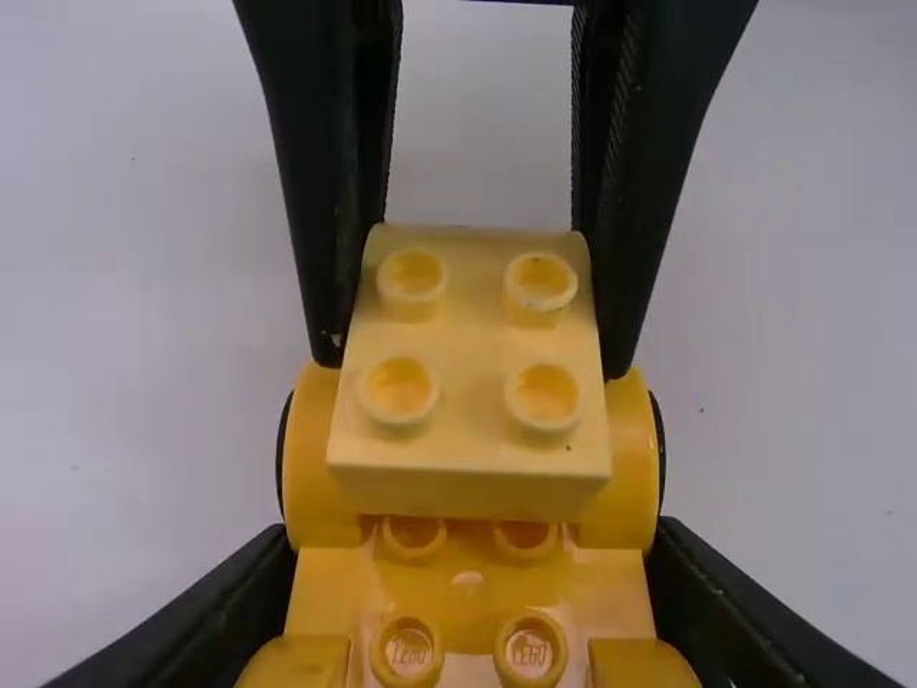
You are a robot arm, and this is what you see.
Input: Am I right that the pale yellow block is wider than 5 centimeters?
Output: no
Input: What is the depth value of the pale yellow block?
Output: 7.0 centimeters
